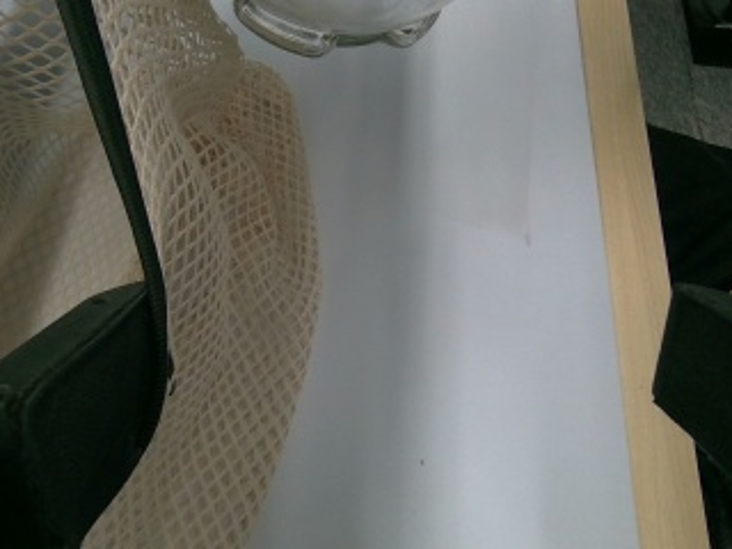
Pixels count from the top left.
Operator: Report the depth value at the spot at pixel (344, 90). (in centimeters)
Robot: 26.7 cm.
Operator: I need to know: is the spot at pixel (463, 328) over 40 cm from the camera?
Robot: No.
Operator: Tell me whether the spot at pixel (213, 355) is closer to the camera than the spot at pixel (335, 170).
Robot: Yes.
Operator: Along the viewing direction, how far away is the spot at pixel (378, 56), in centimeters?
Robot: 27.6 cm.
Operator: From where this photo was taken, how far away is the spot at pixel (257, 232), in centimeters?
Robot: 22.7 cm.
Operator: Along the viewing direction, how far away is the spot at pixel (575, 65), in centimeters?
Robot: 27.5 cm.
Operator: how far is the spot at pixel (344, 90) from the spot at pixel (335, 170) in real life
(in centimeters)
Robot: 5.0 cm.
